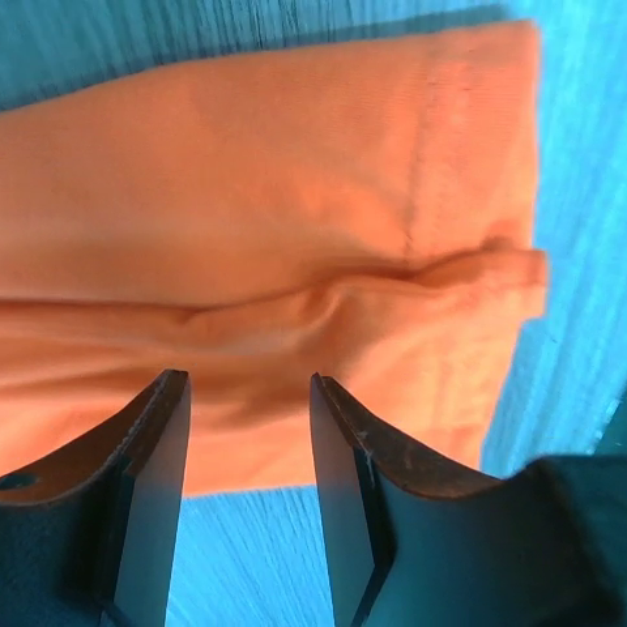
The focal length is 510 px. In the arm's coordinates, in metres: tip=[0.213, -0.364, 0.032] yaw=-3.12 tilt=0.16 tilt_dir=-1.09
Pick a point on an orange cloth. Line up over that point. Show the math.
Orange cloth: pixel (252, 222)
Where the gripper would land: (251, 361)
Error right in the picture ≈ 0.000 m
Error up in the picture ≈ 0.047 m
Picture right, in the arm's axes = (cos(yaw), sin(yaw)) = (cos(-3.12), sin(-3.12)) = (-1.000, -0.022)
Picture up, in the arm's axes = (-sin(yaw), cos(yaw)) = (0.022, -1.000)
Move = error right × picture right + error up × picture up = 0.000 × (-1.000, -0.022) + 0.047 × (0.022, -1.000) = (0.001, -0.047) m
New position = tip + move = (0.213, -0.364) + (0.001, -0.047) = (0.214, -0.411) m
Length of the move = √(0.001² + (-0.047)²) = 0.047 m
Already lined up (within 0.02 m)? 0.047 ≥ 0.02, so no
